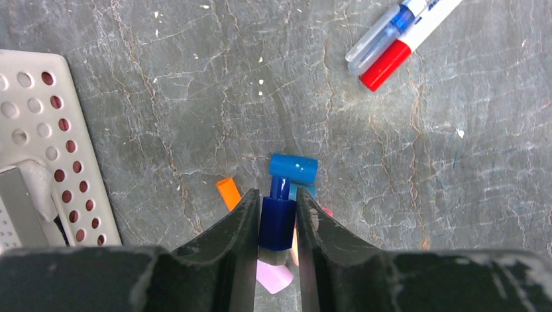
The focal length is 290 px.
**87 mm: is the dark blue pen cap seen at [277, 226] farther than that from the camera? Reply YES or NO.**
YES.

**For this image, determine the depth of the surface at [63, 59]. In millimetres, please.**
191 mm.

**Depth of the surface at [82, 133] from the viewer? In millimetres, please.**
202 mm.

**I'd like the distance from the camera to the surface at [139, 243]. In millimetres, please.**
241 mm.

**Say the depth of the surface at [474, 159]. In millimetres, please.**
184 mm.

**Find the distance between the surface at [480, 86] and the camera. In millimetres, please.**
170 mm.

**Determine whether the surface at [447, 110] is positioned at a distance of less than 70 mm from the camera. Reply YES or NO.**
NO.

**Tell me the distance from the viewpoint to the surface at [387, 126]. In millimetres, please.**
184 mm.

